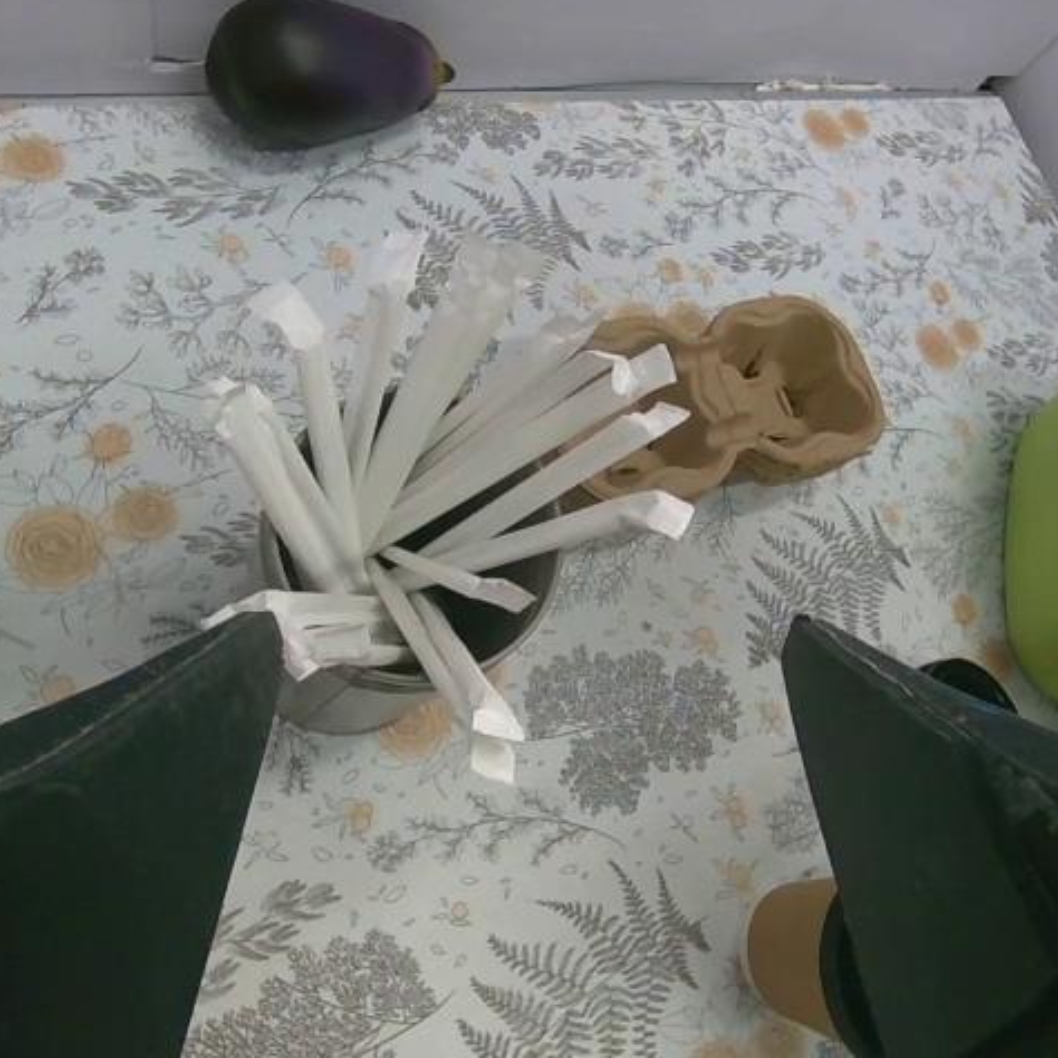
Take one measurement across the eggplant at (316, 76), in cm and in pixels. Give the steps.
True size ≈ 12.4 cm
Opposite edges: (211, 46), (425, 108)
Size in the image = √((425 − 211)² + (108 − 46)²) = 223 px
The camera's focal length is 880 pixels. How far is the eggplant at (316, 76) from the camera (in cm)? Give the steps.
Distance = focal length × true size ÷ size in the image = 880 × 12.4 ÷ 223 = 48.9 cm
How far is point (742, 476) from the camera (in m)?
0.523
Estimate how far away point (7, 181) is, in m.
0.442
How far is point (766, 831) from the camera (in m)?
0.484
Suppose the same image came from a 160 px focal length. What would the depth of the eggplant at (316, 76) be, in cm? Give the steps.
Distance = focal length × true size ÷ size in the image = 160 × 12.4 ÷ 223 = 8.9 cm
